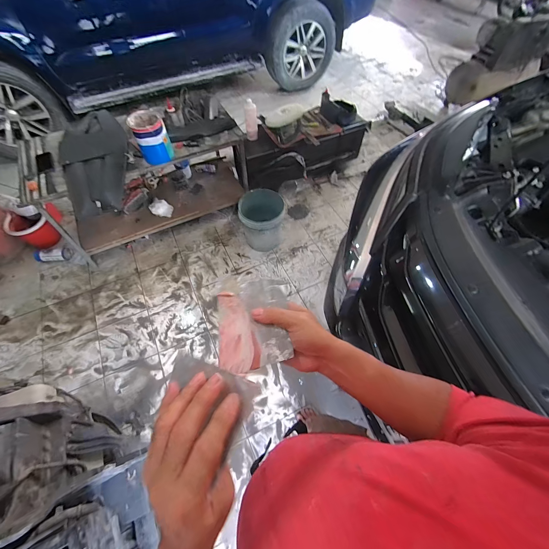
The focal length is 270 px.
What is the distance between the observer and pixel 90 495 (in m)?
0.66

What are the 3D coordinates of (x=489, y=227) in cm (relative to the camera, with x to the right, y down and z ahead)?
(51.8, -11.3, 64.7)

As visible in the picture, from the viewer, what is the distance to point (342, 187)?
2.57 m

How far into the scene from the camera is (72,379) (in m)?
1.48

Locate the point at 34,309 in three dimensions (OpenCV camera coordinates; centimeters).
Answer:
(-161.2, 23.5, 180.1)

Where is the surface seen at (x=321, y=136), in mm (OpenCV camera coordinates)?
(384, -1129, 2189)

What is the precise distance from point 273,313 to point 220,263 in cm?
162.6

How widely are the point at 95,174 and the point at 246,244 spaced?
39.55 inches

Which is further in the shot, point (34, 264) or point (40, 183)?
point (34, 264)

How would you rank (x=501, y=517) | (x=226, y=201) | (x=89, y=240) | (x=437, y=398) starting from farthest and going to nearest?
1. (x=226, y=201)
2. (x=89, y=240)
3. (x=437, y=398)
4. (x=501, y=517)

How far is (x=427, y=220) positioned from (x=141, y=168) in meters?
1.52

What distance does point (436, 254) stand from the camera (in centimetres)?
59.6

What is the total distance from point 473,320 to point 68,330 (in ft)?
6.66

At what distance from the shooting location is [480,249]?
1.985 ft

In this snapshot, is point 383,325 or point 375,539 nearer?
point 375,539

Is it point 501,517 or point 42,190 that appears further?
point 42,190

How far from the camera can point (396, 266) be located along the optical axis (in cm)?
65.2

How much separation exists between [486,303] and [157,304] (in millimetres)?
1694

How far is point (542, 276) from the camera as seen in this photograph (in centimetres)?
56.8

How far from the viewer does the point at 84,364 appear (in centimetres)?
153.7

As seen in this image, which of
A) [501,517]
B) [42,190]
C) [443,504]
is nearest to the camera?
[501,517]

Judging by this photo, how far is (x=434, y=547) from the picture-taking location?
179 millimetres

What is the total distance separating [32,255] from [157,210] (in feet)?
3.22
